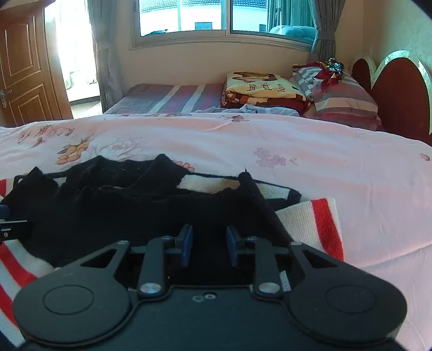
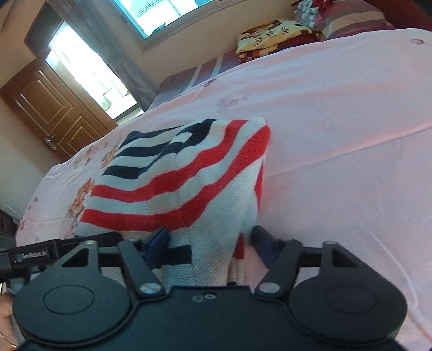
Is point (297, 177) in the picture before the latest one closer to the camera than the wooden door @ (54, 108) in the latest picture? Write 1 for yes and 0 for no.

1

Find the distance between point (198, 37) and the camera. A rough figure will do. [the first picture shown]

53 inches

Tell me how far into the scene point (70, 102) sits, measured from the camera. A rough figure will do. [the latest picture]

75 inches

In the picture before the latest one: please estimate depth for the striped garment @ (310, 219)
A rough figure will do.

6 inches

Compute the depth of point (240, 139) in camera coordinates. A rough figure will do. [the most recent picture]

7 inches

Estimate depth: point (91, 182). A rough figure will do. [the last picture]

16 inches

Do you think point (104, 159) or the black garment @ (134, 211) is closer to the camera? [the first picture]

The black garment @ (134, 211)

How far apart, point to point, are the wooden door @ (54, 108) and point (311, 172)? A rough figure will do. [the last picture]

104 inches

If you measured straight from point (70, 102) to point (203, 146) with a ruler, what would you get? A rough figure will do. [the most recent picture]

103 inches

